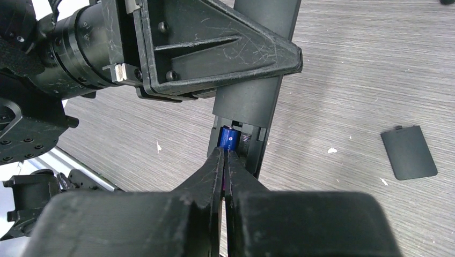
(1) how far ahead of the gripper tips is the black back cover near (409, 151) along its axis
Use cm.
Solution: 6.2
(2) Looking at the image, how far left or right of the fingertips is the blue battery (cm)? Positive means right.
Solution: 0.3
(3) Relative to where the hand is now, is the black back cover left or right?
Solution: right
